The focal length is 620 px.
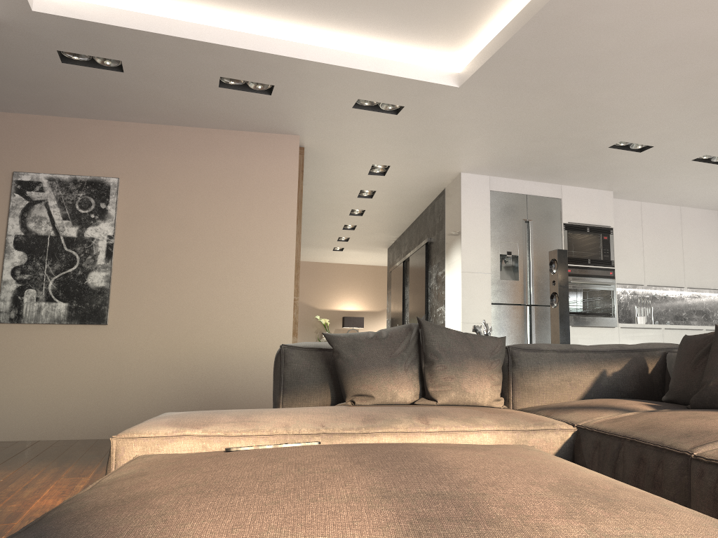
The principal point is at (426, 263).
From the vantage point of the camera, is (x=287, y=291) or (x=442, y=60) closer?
(x=442, y=60)

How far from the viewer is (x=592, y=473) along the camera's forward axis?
1.22 meters

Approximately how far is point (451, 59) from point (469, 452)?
3572 mm

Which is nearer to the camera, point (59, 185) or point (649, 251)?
point (59, 185)

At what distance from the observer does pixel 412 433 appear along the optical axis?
2.09 metres

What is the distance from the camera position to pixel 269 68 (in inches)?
160

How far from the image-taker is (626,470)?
6.01 feet

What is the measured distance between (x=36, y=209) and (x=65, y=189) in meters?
0.25

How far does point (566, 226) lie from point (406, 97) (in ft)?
9.50

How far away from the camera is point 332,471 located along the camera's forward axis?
1005 millimetres

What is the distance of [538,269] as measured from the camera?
651 centimetres

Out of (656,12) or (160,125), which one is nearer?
(656,12)

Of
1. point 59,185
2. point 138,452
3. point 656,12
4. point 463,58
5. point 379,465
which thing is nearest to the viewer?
point 379,465

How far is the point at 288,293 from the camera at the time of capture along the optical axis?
5.09 meters

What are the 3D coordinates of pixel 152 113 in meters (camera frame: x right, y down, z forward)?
(-2.15, -1.17, 4.84)

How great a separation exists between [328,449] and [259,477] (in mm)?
268

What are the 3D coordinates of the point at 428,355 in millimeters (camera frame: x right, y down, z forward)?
(5, 398, 2646)

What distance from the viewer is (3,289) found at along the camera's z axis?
462 cm

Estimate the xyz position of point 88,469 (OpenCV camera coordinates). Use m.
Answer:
(-1.87, 1.14, 3.40)

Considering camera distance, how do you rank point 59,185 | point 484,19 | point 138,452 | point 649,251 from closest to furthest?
1. point 138,452
2. point 484,19
3. point 59,185
4. point 649,251

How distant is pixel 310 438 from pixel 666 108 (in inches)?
152

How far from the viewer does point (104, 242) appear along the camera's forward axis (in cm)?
481

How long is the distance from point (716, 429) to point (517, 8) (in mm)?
2794
